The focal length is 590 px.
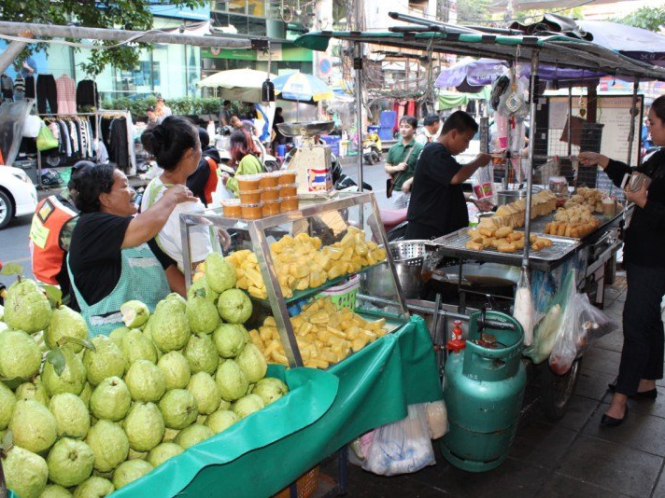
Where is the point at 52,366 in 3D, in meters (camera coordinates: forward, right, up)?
(1.91, -0.91, -0.38)

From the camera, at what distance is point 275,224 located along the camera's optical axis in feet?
8.26

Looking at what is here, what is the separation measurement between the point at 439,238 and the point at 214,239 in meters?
1.81

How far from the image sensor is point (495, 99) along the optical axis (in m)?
5.18

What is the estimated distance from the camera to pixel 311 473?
104 inches

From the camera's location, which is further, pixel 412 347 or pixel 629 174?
pixel 629 174

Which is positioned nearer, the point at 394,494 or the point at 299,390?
the point at 299,390

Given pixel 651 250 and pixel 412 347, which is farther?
pixel 651 250

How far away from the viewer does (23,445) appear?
5.72 feet

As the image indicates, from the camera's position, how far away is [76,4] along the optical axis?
9.19m

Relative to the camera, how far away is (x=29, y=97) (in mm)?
12671

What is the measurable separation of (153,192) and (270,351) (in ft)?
4.60

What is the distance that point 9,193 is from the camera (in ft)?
32.1

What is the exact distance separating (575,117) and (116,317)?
19.8ft

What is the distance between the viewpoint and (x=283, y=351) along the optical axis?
2550 millimetres

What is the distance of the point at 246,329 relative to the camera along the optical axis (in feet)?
8.51

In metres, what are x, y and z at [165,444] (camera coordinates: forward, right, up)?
(2.03, -0.58, -0.68)

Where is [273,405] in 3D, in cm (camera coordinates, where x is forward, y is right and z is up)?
(221, -22, -59)

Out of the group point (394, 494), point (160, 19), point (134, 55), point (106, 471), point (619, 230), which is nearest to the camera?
point (106, 471)

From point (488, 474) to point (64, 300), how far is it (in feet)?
8.63

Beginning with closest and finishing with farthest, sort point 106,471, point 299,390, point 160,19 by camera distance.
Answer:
point 106,471 < point 299,390 < point 160,19

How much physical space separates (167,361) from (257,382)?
1.35 ft

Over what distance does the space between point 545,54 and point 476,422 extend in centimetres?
246
